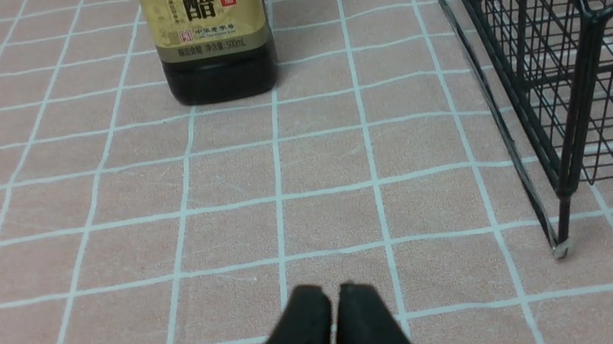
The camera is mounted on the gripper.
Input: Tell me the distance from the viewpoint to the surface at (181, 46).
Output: 0.386 meters
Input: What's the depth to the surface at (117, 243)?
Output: 0.335 meters
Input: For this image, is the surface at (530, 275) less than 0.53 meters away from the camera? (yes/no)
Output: yes
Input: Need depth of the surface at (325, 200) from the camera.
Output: 0.332 meters
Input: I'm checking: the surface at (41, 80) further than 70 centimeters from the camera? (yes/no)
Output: no
